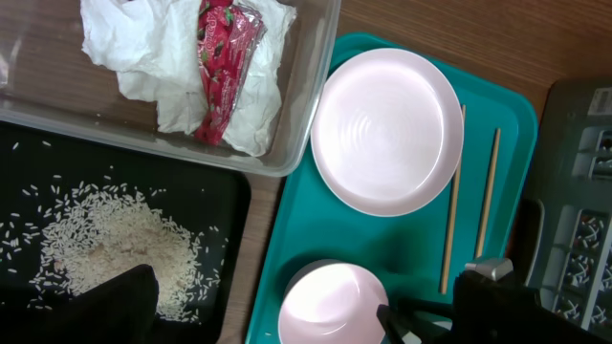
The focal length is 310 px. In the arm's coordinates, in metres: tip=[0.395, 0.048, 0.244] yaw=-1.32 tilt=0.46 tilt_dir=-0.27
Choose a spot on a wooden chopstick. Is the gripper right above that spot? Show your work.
Wooden chopstick: pixel (498, 130)
Where the gripper would land: (250, 190)
Offset right in the image ≈ 0.316 m
Offset up in the image ≈ 0.074 m
Image right, in the arm's axes = (cos(yaw), sin(yaw)) = (cos(-1.32), sin(-1.32)) = (0.248, -0.969)
Image up, in the arm's axes = (-sin(yaw), cos(yaw)) = (0.969, 0.248)
Move = offset right × image right + offset up × image up = 0.316 × (0.248, -0.969) + 0.074 × (0.969, 0.248) = (0.150, -0.288) m
Target = tip + move = (0.395, 0.048) + (0.150, -0.288) = (0.545, -0.240) m
Distance to move = √(0.150² + (-0.288)²) = 0.325 m
Lined up (within 0.02 m)? 0.325 ≥ 0.02, so no
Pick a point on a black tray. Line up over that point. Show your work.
Black tray: pixel (77, 159)
Where the gripper would land: (250, 190)
Offset right in the image ≈ -0.163 m
Offset up in the image ≈ 0.033 m
Image right, in the arm's axes = (cos(yaw), sin(yaw)) = (cos(-1.32), sin(-1.32)) = (0.248, -0.969)
Image up, in the arm's axes = (-sin(yaw), cos(yaw)) = (0.969, 0.248)
Move = offset right × image right + offset up × image up = -0.163 × (0.248, -0.969) + 0.033 × (0.969, 0.248) = (-0.008, 0.166) m
Target = tip + move = (0.395, 0.048) + (-0.008, 0.166) = (0.387, 0.214) m
Distance to move = √((-0.008)² + 0.166²) = 0.166 m
Lined up already (within 0.02 m)? 0.166 ≥ 0.02, so no
